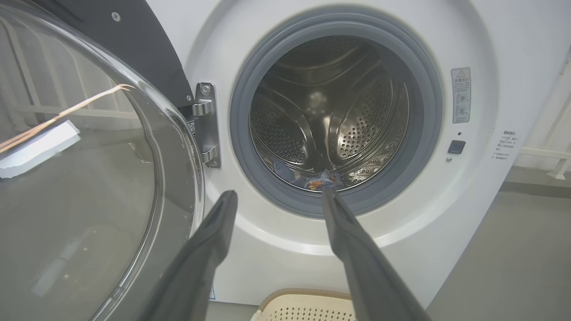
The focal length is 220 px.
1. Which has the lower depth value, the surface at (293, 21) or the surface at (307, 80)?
The surface at (293, 21) sits closer.
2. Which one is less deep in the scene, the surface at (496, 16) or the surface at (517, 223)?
That's the surface at (496, 16).
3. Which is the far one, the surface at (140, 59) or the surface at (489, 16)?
Looks like the surface at (489, 16).
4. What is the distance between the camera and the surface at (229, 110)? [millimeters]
The camera is 349 millimeters from the surface at (229, 110).
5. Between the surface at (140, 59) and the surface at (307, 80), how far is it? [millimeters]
Around 508 millimeters, point to point.
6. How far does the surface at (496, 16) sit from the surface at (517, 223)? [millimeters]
~1169 millimeters
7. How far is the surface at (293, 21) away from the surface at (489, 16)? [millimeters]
Estimated: 247 millimeters.
